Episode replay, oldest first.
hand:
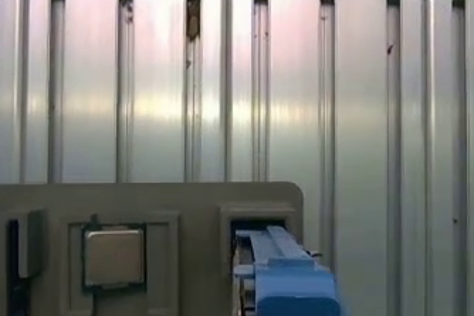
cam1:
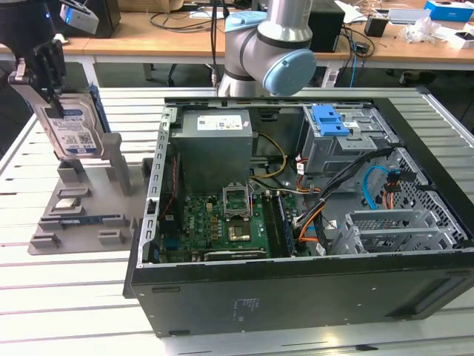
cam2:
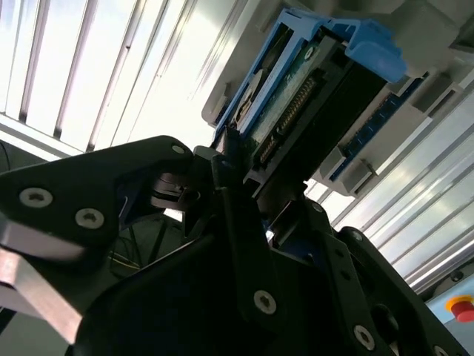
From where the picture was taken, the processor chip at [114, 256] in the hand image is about 12.2 inches away.
